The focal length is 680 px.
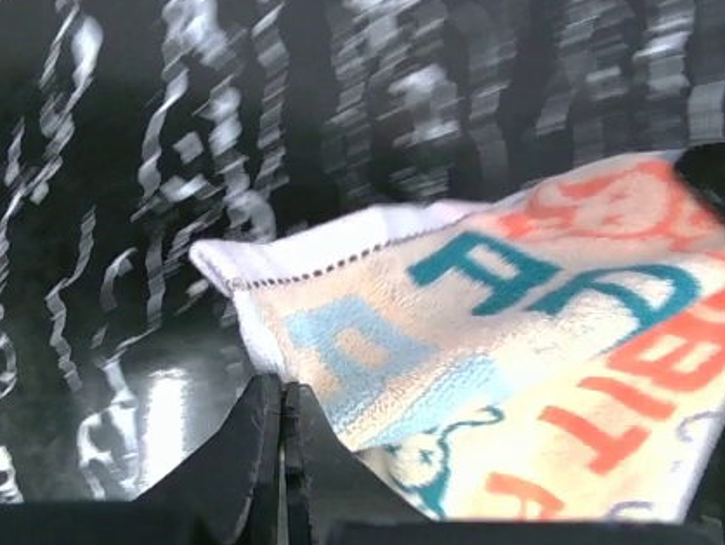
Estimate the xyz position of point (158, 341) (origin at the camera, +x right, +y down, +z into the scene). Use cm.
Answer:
(-9.6, 3.2, 31.0)

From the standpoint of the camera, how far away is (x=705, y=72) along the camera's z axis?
498 mm

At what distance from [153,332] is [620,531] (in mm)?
297

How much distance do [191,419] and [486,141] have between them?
231mm

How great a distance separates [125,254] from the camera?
307 mm

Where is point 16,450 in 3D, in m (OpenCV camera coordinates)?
(-0.151, 0.078, 0.277)

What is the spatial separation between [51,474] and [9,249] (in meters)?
0.102

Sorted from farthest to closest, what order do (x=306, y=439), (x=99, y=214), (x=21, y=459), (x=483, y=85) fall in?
(x=483, y=85) → (x=99, y=214) → (x=21, y=459) → (x=306, y=439)

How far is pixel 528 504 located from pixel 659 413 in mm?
51

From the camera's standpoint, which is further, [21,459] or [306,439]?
[21,459]

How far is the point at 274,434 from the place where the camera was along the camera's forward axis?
0.343 feet

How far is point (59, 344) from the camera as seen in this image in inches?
11.42

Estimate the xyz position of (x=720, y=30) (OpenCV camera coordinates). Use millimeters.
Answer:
(250, -169, 509)

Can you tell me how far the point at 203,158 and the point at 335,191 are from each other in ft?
0.235

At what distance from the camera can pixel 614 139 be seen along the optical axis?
45.4 centimetres

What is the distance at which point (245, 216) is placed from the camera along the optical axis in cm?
33.6

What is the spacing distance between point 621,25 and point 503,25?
0.313 feet

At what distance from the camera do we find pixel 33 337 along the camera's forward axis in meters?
0.286

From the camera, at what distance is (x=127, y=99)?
315 millimetres

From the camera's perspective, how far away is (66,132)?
301mm

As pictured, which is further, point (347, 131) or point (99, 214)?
point (347, 131)

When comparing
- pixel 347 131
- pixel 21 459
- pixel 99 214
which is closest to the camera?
pixel 21 459
